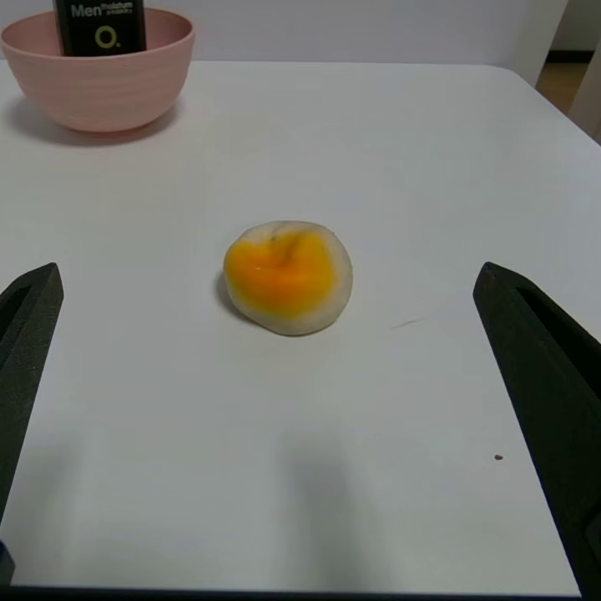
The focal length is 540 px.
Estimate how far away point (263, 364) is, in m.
0.26
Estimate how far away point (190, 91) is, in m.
0.51
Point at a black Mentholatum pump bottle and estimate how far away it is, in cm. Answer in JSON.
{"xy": [102, 26], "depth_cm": 39.4}
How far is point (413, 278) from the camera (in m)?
0.30
